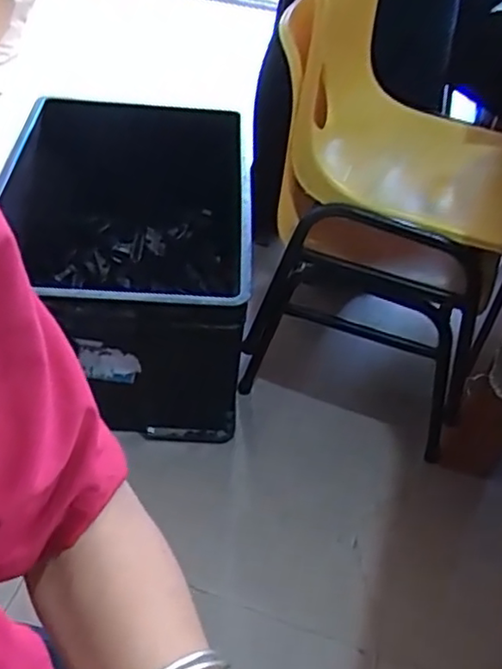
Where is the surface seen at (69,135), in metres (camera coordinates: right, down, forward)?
(-0.344, -0.375, 1.269)

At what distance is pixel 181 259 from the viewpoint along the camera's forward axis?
129.6 cm

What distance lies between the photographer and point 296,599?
34.85 inches

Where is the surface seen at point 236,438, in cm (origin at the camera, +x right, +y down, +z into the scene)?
(-2.4, 17.1, 108.3)

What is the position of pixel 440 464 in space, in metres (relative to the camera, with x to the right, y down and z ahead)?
(0.308, 0.213, 1.082)

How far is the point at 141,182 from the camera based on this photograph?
1338mm

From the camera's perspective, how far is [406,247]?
87.6 centimetres

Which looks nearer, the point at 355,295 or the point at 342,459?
the point at 355,295

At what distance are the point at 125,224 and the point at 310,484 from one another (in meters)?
0.658

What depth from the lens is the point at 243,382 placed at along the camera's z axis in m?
1.162

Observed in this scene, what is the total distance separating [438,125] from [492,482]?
570 mm

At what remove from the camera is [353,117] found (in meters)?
1.104

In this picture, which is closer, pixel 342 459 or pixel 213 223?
pixel 342 459

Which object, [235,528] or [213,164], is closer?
[235,528]

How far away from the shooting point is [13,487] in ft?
0.769

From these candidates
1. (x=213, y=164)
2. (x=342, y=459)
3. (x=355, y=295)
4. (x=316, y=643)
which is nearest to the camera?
(x=316, y=643)

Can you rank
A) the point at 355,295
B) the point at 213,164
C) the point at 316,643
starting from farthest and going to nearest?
the point at 213,164, the point at 355,295, the point at 316,643

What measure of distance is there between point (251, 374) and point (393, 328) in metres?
0.277

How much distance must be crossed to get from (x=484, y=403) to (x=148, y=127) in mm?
800

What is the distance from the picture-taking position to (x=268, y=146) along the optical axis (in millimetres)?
1224

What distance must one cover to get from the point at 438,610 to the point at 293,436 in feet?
1.141

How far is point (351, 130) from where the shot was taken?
3.688 feet

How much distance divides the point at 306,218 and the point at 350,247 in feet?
0.239
